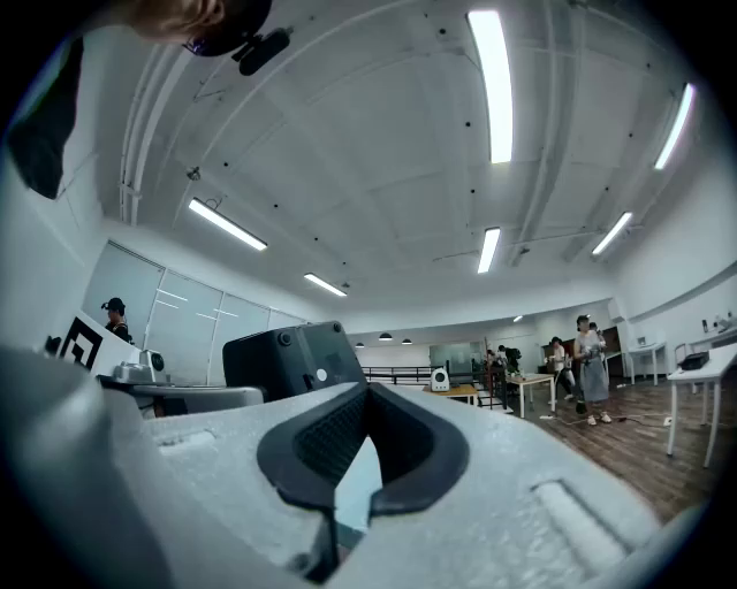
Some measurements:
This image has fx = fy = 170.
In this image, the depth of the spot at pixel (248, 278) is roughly 2.97 metres.
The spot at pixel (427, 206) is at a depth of 2.59 metres.
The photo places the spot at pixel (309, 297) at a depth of 4.46 metres.
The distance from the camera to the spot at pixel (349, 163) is 1.97 metres.
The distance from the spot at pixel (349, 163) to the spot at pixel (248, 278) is 2.76 metres.
